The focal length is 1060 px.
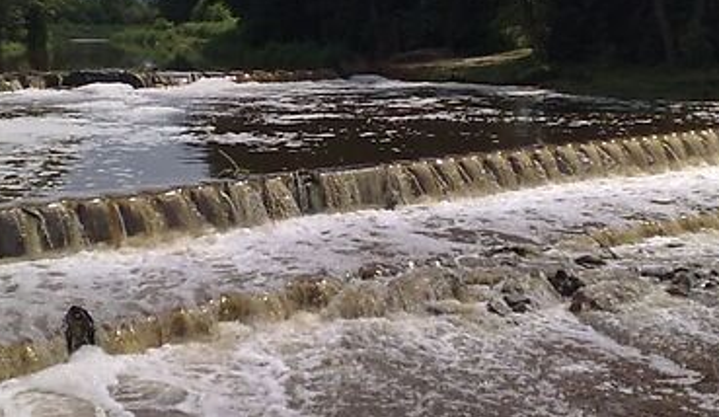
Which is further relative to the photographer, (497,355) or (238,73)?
(238,73)

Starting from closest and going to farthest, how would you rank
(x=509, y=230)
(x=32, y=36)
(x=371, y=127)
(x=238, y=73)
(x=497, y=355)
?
1. (x=497, y=355)
2. (x=509, y=230)
3. (x=371, y=127)
4. (x=238, y=73)
5. (x=32, y=36)

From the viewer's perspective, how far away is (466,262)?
1097 cm

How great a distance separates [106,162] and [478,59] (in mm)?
22046

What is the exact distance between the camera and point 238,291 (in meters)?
9.67

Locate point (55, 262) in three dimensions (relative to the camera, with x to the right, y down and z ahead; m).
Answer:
(-3.10, 0.55, 10.69)

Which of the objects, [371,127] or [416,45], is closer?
[371,127]

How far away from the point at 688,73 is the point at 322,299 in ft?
68.8

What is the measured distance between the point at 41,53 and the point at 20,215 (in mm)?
32735

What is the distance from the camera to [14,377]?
7.82m

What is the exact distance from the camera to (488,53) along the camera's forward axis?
3719cm

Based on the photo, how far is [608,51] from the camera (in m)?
31.1

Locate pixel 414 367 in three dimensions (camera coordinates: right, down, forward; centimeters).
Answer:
(42, 122, 823)

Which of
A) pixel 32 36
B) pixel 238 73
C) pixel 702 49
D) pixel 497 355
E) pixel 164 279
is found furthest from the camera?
pixel 32 36

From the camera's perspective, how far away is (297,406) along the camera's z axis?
739 centimetres

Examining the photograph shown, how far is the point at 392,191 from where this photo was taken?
1367cm

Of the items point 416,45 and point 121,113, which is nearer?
point 121,113

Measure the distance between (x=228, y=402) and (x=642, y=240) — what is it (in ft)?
22.1

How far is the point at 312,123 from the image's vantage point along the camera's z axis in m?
20.7

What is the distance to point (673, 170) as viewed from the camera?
16.6m

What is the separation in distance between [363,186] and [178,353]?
17.9ft

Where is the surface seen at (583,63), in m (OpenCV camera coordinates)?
(6.63, -4.30, 31.46)

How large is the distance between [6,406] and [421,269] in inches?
174
